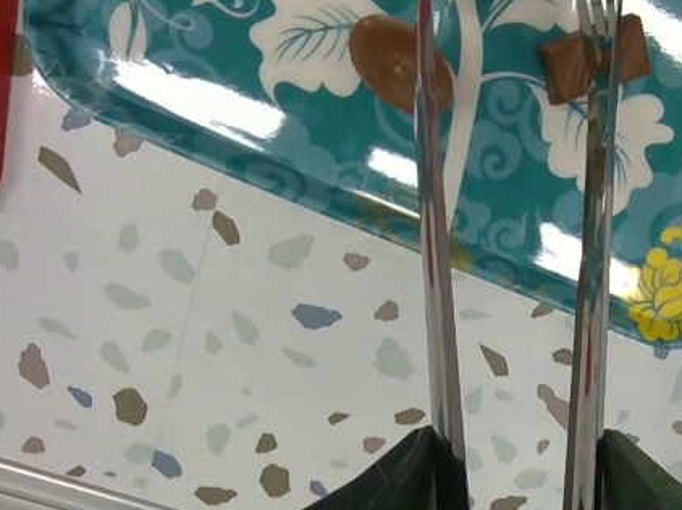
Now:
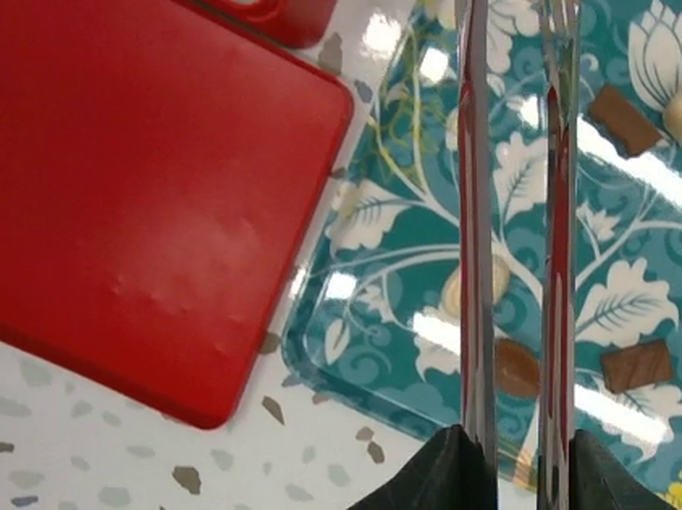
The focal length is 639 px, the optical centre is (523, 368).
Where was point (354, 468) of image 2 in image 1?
[199, 254]
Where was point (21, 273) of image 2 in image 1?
out of view
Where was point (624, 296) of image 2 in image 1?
out of view
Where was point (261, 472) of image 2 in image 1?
[64, 268]
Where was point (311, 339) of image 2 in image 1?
[87, 43]
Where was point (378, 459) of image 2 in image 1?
[232, 238]
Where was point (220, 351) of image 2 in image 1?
out of view
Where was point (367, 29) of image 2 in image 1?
out of view
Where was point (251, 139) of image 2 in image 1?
out of view
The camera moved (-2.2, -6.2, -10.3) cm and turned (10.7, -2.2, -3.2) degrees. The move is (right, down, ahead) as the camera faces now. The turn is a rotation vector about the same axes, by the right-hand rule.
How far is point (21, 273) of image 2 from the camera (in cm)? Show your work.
Match in image 1: out of view, so can't triangulate
Depth ≈ 33.4 cm
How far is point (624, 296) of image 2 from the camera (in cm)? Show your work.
Match in image 1: out of view, so can't triangulate
Depth ≈ 33.2 cm
